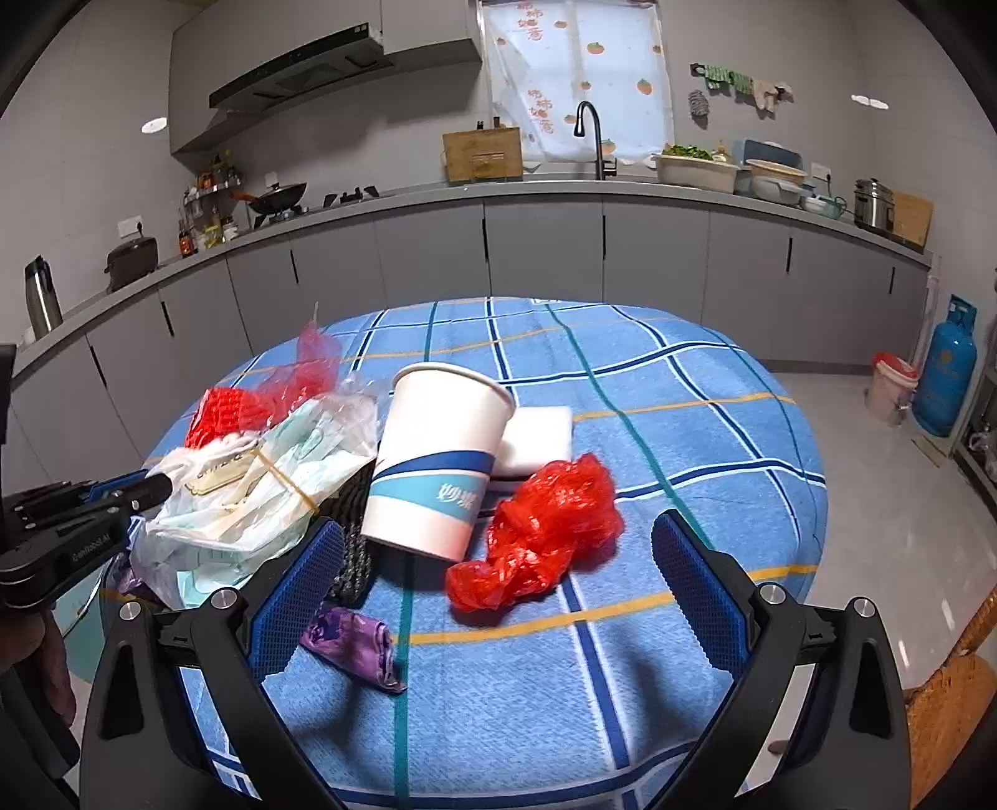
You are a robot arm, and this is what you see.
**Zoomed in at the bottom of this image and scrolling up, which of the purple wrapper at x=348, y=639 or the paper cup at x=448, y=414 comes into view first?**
the purple wrapper

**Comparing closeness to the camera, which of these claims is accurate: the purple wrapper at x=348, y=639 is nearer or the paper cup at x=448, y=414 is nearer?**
the purple wrapper is nearer

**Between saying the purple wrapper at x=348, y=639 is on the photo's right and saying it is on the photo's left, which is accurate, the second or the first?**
the second

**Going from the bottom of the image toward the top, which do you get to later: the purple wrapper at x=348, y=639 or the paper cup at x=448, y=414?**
the paper cup

